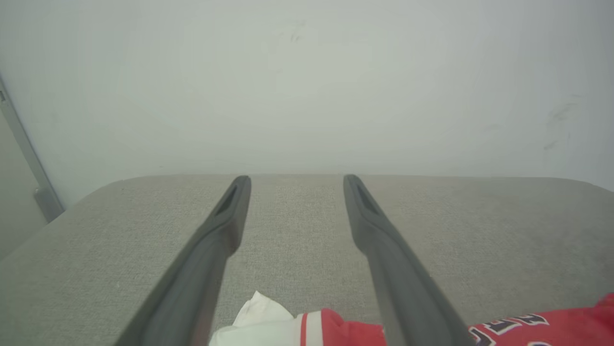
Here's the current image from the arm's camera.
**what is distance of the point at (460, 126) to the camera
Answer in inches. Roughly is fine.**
24 inches

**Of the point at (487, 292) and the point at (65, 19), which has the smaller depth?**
the point at (487, 292)

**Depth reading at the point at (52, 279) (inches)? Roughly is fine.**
10 inches

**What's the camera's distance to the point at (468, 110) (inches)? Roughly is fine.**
23 inches

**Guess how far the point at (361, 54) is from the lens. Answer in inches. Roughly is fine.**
21 inches

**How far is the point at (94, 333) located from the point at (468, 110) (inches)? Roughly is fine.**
31 inches

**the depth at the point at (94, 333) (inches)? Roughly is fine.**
8 inches

